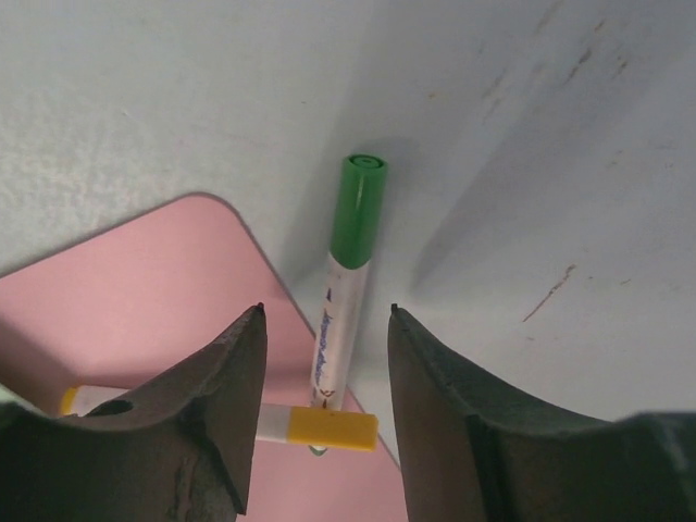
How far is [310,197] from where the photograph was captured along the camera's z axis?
0.444 ft

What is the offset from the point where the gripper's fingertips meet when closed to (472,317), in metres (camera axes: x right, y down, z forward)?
(0.049, 0.002, 0.009)

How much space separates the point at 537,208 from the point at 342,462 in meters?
0.138

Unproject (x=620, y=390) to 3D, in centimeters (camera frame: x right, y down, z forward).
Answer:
(10.0, 4.8, 17.5)

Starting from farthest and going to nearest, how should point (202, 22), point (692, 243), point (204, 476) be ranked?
point (692, 243), point (202, 22), point (204, 476)

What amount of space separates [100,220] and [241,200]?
1.84 inches

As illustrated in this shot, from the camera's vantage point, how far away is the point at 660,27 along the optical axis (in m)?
0.107

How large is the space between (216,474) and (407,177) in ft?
0.287

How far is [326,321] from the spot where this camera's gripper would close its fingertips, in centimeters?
0.2

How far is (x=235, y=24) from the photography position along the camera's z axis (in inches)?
4.33

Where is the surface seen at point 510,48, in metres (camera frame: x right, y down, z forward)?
(0.038, -0.050, 0.111)

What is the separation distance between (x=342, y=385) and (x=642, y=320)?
10.2 cm

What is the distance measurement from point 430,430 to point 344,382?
0.262 feet

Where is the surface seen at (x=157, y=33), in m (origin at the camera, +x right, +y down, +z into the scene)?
(-0.046, -0.055, 0.112)

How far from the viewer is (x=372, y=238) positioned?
133mm

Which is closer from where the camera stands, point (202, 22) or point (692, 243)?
point (202, 22)

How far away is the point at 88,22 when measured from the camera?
0.363 feet

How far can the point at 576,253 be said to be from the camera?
14.2 centimetres

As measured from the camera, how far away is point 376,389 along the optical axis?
0.181 m

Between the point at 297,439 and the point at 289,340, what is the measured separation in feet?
0.112

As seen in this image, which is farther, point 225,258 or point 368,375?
point 368,375

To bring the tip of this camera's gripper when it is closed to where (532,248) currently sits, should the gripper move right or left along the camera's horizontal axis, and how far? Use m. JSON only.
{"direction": "right", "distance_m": 0.062}

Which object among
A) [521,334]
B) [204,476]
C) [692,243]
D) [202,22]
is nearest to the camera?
[204,476]

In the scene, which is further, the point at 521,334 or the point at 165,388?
the point at 521,334

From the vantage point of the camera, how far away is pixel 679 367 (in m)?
0.167

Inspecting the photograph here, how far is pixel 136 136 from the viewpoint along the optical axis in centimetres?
12.7

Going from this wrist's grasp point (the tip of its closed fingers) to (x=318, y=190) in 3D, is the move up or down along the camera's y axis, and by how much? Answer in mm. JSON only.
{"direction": "up", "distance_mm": 37}
